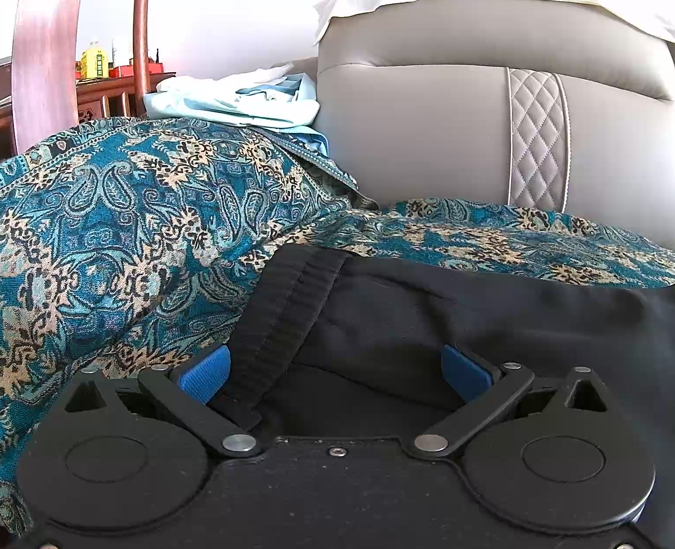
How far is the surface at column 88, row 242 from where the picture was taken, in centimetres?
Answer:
It's about 19.5 cm away.
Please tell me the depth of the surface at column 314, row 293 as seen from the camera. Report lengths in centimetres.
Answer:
17.0 cm or so.
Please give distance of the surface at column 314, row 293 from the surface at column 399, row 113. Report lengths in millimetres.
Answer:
approx 369 mm
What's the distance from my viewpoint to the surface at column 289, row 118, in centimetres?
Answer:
The surface at column 289, row 118 sits about 45.2 cm away.
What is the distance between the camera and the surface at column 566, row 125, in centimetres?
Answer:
It's 32.2 cm away.
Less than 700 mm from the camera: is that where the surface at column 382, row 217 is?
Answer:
Yes.
